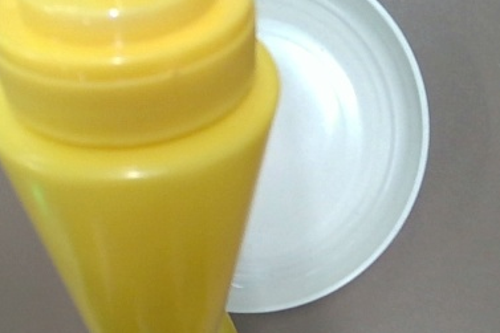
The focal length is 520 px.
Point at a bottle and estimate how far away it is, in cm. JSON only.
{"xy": [129, 104], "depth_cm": 6.5}
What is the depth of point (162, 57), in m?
0.065
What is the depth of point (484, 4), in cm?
27.4
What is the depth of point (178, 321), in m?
0.097
